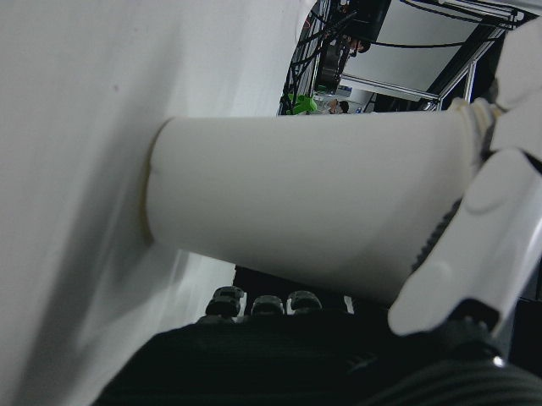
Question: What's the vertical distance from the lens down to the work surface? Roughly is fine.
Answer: The lens's height over the work surface is 2in.

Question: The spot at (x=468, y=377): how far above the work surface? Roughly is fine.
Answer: The spot at (x=468, y=377) is 4in above the work surface.

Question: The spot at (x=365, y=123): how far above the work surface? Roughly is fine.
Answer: Relative to the work surface, the height of the spot at (x=365, y=123) is 3in.

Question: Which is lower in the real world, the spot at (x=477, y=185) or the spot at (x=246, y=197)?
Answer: Of the spot at (x=477, y=185) and the spot at (x=246, y=197), the spot at (x=246, y=197) is lower.

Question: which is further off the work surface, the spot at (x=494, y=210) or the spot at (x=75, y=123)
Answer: Of the spot at (x=494, y=210) and the spot at (x=75, y=123), the spot at (x=494, y=210) is higher.

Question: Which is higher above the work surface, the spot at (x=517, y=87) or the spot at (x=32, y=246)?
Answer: Of the spot at (x=517, y=87) and the spot at (x=32, y=246), the spot at (x=517, y=87) is higher.

